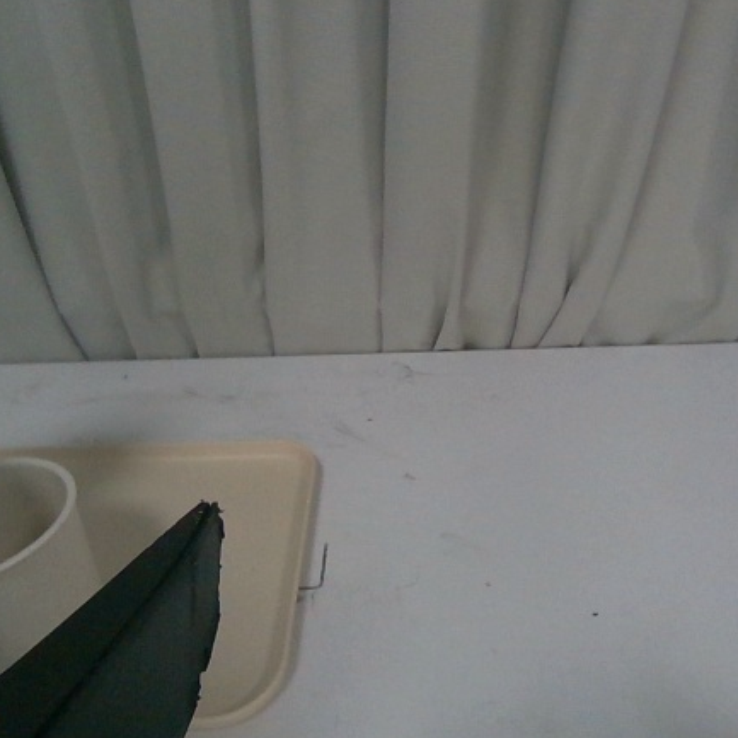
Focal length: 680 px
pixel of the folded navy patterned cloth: not in frame
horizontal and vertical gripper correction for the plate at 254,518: left: 0.119 m, down: 0.259 m
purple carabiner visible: N
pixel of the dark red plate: not found
